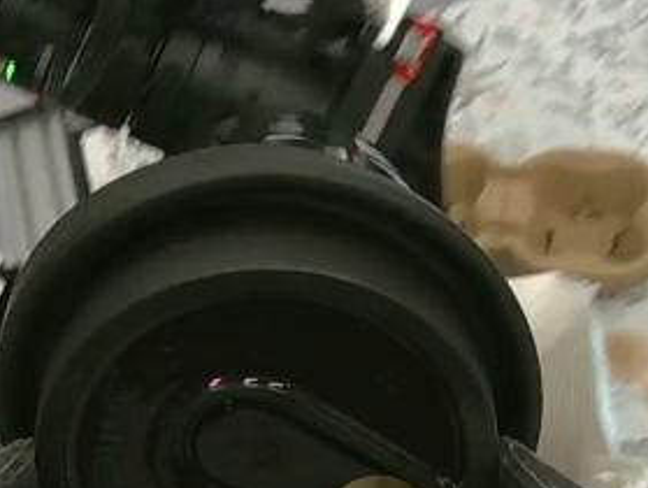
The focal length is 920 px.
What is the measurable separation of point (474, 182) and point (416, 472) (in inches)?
22.02

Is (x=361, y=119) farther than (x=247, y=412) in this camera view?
Yes

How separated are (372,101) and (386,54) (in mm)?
14

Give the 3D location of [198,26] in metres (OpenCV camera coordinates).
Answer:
(-0.039, -0.066, 0.287)

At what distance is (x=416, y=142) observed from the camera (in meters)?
0.316

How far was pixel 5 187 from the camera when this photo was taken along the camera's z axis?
0.815 meters

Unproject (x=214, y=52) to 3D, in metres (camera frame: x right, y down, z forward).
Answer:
(-0.034, -0.059, 0.288)

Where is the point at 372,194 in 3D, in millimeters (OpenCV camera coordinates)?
(7, -7, 133)

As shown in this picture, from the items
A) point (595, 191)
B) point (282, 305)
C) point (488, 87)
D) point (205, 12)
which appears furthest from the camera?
point (488, 87)

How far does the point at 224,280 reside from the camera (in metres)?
0.122

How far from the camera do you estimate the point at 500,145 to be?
29.64 inches

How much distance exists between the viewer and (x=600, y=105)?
2.496ft

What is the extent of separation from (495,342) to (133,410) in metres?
0.056

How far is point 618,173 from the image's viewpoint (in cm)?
65.1

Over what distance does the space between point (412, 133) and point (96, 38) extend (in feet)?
0.357

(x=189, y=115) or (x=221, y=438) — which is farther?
(x=189, y=115)

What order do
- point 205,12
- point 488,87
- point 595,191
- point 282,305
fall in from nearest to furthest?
point 282,305, point 205,12, point 595,191, point 488,87

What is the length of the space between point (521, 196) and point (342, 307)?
21.28 inches

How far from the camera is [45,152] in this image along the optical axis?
0.831m

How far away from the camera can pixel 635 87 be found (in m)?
0.766

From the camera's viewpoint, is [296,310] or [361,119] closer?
[296,310]

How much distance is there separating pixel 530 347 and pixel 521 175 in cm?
53.6

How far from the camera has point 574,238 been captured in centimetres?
66.8
